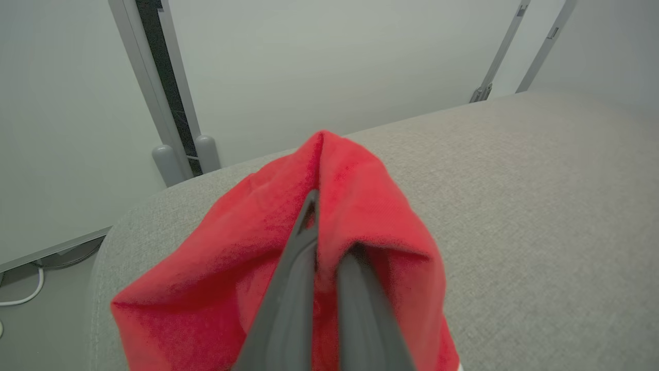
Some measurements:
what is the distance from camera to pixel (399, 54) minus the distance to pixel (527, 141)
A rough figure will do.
277 mm

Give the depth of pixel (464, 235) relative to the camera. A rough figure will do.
231 mm

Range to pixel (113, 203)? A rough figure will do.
491 mm

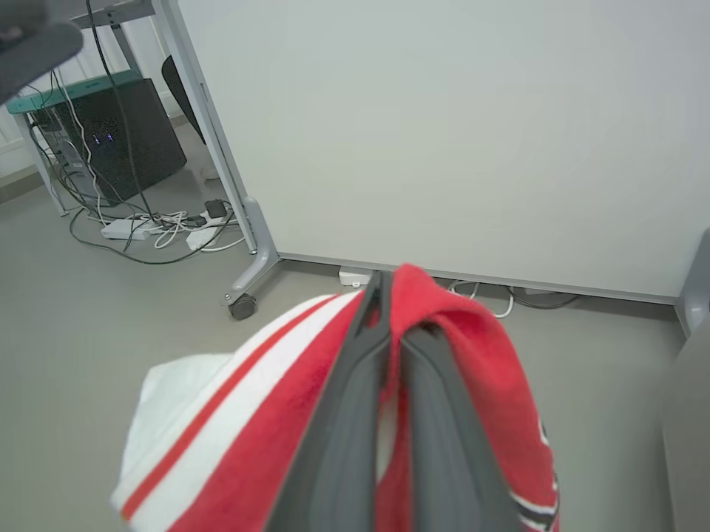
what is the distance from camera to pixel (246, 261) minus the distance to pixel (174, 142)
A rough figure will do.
-882 mm

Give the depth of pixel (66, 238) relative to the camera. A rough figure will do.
1540 mm

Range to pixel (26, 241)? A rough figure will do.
1599 mm

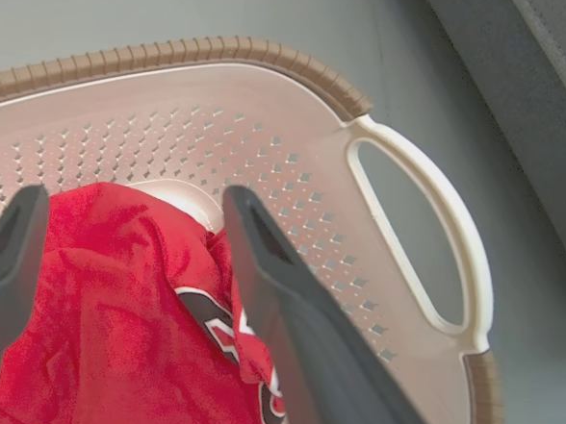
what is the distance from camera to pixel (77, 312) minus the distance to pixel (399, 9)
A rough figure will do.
-287 mm

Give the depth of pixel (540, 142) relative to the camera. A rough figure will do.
419 mm

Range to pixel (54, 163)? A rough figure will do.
239 mm

